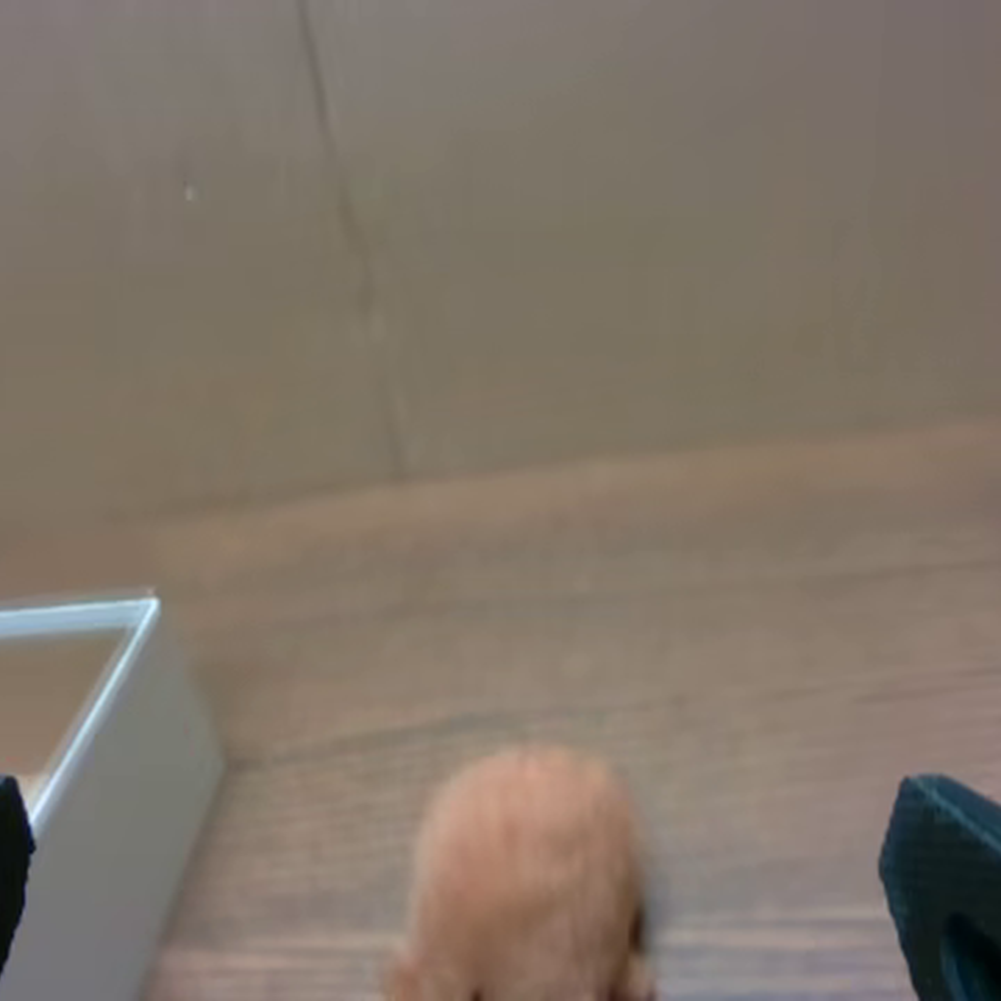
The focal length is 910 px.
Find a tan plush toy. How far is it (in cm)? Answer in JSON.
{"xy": [526, 852], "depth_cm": 27.5}
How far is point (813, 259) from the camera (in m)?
0.577
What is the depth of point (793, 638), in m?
0.458
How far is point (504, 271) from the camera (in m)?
0.593
